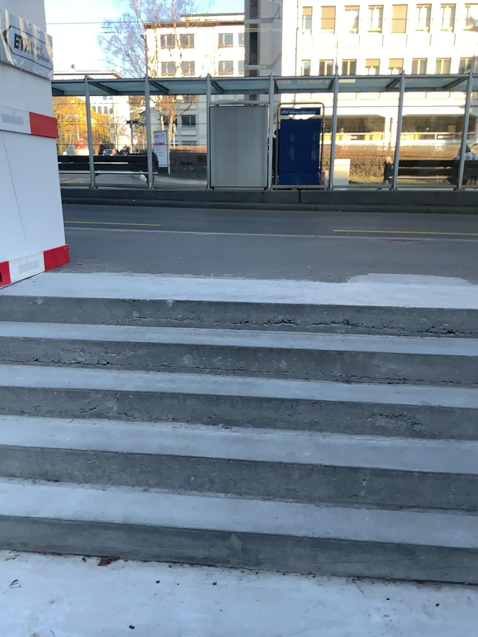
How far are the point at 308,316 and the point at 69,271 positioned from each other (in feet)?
5.70

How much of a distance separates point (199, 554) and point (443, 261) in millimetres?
3164

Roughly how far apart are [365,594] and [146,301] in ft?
6.19

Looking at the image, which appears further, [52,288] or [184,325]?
[52,288]

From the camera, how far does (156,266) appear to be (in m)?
3.78

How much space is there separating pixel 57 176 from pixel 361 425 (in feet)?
10.1

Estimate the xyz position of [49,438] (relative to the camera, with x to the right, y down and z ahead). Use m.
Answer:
(-0.88, 0.59, 2.46)

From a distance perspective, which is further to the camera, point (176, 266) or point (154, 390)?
point (176, 266)

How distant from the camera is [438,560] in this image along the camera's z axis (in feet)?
6.68

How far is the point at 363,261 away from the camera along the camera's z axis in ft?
13.6

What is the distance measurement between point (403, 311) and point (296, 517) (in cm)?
133

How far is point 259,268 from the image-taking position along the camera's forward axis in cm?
374

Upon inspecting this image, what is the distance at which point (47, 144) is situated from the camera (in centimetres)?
361

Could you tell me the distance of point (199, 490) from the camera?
2.31 metres

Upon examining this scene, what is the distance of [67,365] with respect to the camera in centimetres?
283

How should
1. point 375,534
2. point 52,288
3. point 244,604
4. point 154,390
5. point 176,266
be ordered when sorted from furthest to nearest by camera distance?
point 176,266
point 52,288
point 154,390
point 375,534
point 244,604

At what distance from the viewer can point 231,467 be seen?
235 centimetres

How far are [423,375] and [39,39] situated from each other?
3.28 metres

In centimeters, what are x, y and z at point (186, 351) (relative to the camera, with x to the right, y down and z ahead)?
(-28, 21, 286)

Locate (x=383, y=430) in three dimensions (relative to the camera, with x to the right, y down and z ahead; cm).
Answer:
(68, 55, 245)

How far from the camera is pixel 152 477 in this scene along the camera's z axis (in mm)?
2348

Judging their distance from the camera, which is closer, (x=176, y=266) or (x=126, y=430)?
(x=126, y=430)

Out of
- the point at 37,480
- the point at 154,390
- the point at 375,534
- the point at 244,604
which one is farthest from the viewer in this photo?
the point at 154,390
